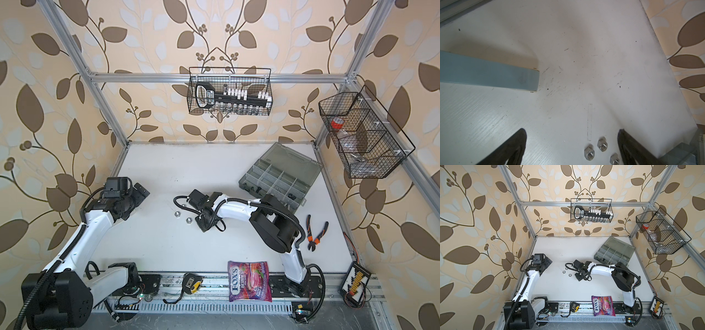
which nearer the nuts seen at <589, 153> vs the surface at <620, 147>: The surface at <620, 147>.
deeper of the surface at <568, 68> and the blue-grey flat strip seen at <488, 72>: The surface at <568, 68>.
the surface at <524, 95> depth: 18.6 cm.
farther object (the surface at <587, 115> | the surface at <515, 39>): The surface at <587, 115>.
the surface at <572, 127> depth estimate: 22.5 cm.
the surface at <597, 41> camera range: 25.9 cm.
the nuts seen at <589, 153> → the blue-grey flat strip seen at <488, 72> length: 26.7 cm.
